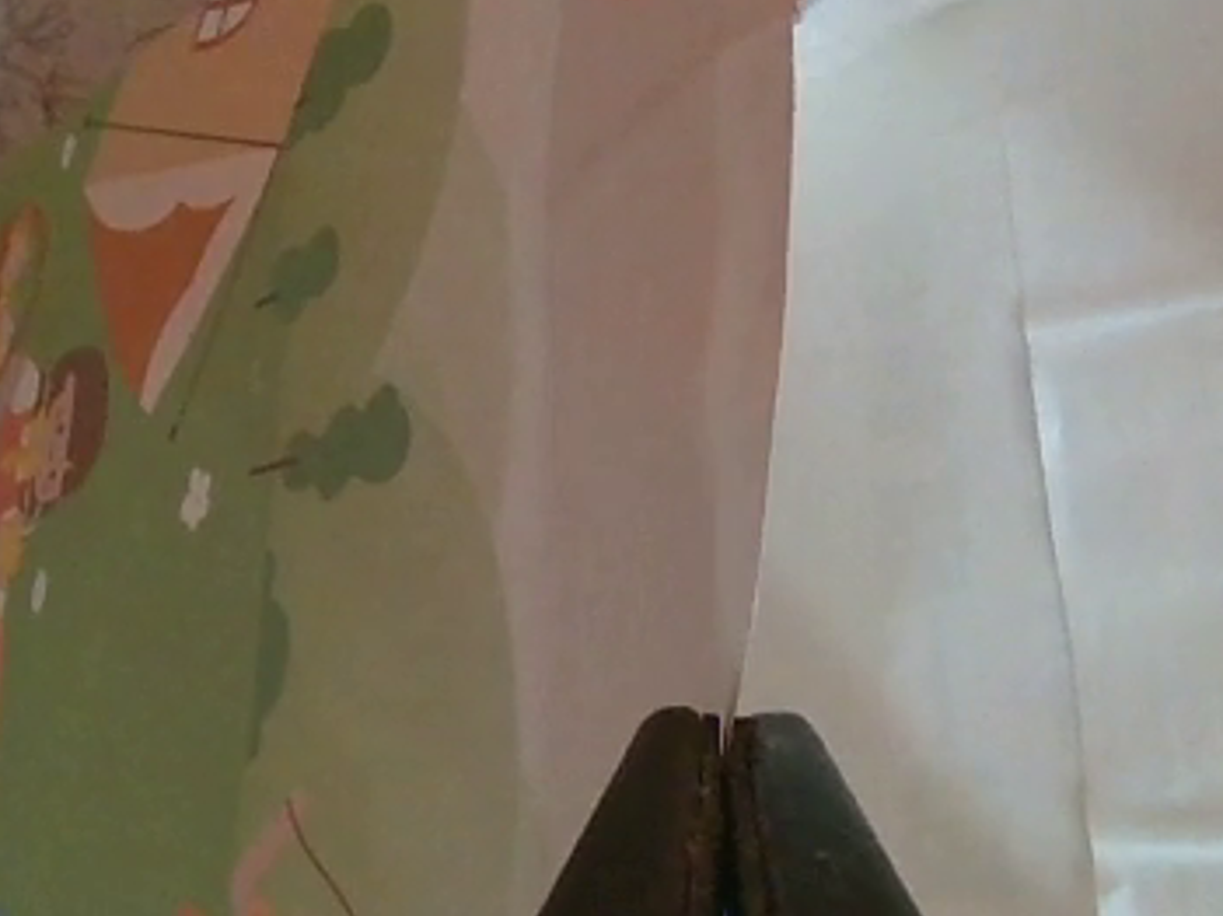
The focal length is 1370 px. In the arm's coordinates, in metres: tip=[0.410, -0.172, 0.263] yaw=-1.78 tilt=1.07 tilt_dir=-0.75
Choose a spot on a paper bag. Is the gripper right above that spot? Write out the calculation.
Paper bag: pixel (358, 466)
Where the gripper would land: (30, 823)
Gap right in the picture ≈ 0.006 m
Gap up in the picture ≈ 0.039 m
Picture right, in the arm's axes = (cos(yaw), sin(yaw)) = (cos(-1.78), sin(-1.78)) = (-0.208, -0.978)
Picture up, in the arm's axes = (-sin(yaw), cos(yaw)) = (0.978, -0.208)
Move = gap right * picture right + gap up * picture up = 0.006 * (-0.208, -0.978) + 0.039 * (0.978, -0.208) = (0.037, -0.014) m
Target = tip + move = (0.410, -0.172) + (0.037, -0.014) = (0.447, -0.186) m
Length of the move = sqrt(0.037^2 + (-0.014)^2) = 0.040 m
Lined up (within 0.02 m)? 0.040 >= 0.02, so no
